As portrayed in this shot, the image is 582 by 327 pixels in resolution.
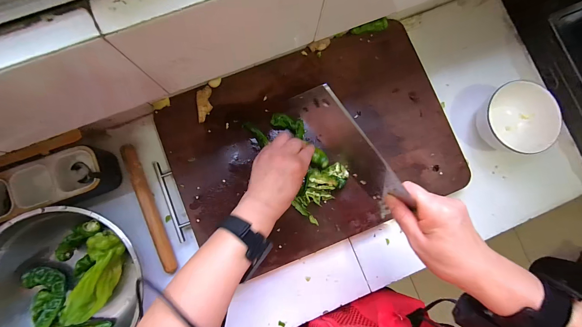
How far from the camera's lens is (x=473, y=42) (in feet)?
1.772

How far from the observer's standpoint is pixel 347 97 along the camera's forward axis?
0.471 meters

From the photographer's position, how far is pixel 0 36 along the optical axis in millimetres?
194

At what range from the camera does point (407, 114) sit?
0.464 meters

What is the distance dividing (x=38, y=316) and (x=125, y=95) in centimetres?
38.9

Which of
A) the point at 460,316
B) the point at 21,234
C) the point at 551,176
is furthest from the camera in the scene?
the point at 551,176

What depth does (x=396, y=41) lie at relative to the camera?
477 millimetres

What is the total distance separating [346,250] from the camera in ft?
1.535

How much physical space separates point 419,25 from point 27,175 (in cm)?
78.2

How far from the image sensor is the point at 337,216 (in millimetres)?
436

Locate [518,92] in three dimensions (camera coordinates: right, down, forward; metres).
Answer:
(0.444, -0.138, 0.492)

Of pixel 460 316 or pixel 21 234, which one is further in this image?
pixel 21 234

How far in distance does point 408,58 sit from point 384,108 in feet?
0.347

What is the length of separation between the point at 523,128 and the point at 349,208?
37.1cm

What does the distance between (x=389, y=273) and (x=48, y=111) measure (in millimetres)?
624

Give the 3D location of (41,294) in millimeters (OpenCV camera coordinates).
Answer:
(-411, 216, 414)

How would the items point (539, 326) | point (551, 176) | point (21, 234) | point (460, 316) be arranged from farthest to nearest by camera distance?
point (551, 176), point (21, 234), point (460, 316), point (539, 326)

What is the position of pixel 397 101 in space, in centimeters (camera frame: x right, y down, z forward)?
(19.6, -11.4, 46.4)

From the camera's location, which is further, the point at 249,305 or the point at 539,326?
the point at 249,305

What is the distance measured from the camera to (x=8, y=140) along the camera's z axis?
1.118ft

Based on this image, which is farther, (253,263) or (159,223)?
(159,223)

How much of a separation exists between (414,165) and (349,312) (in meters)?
0.287

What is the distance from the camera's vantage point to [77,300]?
15.79 inches
